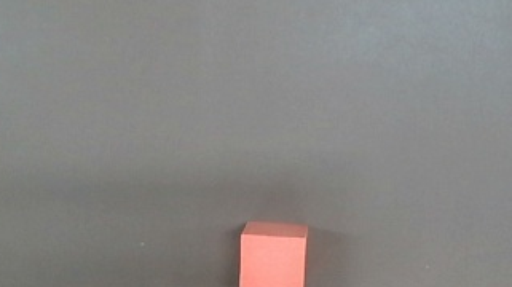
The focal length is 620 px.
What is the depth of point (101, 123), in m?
0.62
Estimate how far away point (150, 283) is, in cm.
65.8
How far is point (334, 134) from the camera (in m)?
0.62
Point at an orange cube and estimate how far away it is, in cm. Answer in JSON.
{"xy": [273, 262], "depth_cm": 58.8}
